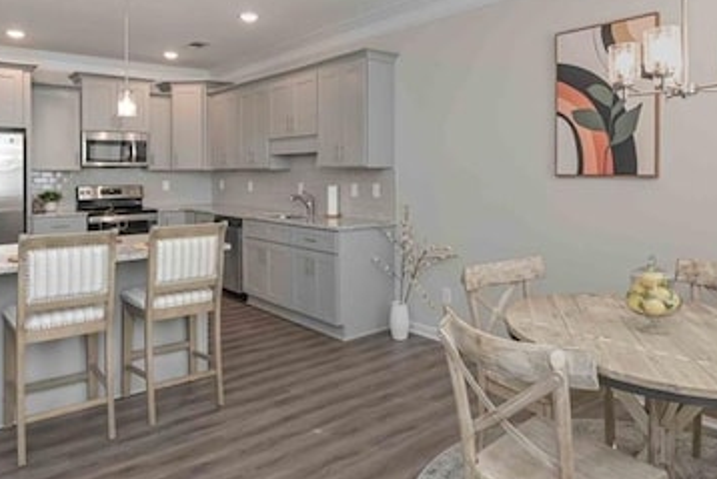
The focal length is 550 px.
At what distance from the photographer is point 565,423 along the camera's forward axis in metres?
1.54

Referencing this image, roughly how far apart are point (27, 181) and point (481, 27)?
4737 millimetres

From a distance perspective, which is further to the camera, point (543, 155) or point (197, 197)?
point (197, 197)

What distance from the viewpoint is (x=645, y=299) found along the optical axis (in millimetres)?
2150

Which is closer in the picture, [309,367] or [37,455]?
[37,455]

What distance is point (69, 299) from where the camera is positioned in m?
2.83

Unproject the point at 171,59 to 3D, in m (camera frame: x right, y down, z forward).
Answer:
(-2.36, -2.29, 6.66)

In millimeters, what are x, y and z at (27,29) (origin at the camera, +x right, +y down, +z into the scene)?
(-3257, -2078, 5156)

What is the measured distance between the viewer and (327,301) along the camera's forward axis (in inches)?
187

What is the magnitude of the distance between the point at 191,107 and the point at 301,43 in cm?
198

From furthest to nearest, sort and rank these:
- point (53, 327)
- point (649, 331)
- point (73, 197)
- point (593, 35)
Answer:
point (73, 197)
point (593, 35)
point (53, 327)
point (649, 331)

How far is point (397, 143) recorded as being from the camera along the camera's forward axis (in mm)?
4896

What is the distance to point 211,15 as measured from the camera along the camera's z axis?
15.7 ft

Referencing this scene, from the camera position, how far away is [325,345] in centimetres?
459

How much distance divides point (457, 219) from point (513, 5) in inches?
66.0

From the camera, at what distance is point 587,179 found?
11.6 ft

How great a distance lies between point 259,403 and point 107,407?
88 cm

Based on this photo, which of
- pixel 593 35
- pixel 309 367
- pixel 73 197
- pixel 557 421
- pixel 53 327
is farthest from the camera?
pixel 73 197

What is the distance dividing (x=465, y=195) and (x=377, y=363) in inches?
57.7

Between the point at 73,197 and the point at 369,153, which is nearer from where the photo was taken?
the point at 369,153

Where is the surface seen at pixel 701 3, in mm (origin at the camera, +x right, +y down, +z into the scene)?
(1907, -1321, 2933)

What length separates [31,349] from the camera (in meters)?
3.16

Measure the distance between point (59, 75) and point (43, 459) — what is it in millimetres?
4996
